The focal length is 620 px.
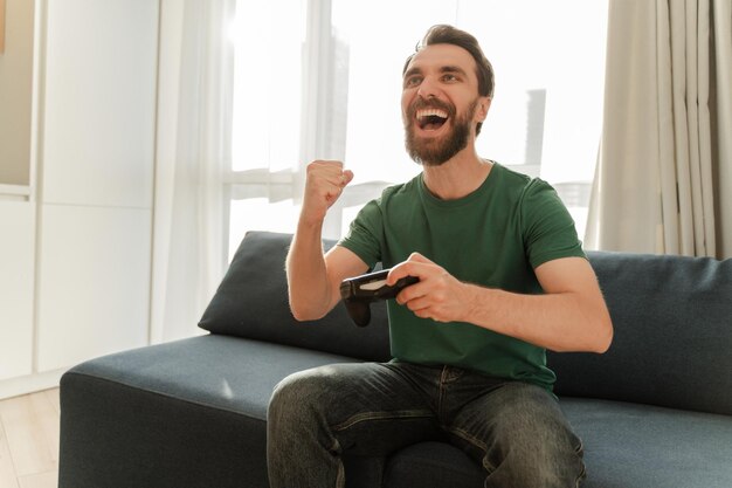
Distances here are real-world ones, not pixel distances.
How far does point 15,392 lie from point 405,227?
2.12 metres

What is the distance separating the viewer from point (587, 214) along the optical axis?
2.02 m

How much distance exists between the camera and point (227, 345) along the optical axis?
183cm

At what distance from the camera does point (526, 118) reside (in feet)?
7.24

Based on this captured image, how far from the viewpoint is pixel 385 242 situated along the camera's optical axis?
4.76 feet

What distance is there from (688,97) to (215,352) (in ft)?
5.03

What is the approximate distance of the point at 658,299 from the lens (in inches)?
59.6

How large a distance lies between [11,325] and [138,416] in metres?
1.43

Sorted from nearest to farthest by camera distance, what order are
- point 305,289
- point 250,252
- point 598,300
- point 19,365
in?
point 598,300
point 305,289
point 250,252
point 19,365

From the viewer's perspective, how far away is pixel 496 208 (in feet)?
4.25

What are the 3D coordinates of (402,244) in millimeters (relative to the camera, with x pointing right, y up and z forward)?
(84, 0, 1396)

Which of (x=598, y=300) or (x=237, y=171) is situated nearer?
(x=598, y=300)

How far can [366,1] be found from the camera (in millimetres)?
2582

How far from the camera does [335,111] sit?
2.69 m

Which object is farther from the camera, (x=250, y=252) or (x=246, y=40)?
(x=246, y=40)

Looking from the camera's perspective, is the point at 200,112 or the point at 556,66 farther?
the point at 200,112

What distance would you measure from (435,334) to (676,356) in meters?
0.61

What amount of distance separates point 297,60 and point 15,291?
155cm

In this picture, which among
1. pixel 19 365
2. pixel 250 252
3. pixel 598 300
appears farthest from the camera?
pixel 19 365

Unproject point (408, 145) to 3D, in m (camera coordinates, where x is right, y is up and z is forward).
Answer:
(0.10, 0.23, 1.42)

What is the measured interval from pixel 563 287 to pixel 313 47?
1916 mm

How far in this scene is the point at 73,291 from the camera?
2.82m

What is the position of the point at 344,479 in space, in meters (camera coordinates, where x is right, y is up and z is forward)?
(-0.04, -0.43, 1.13)
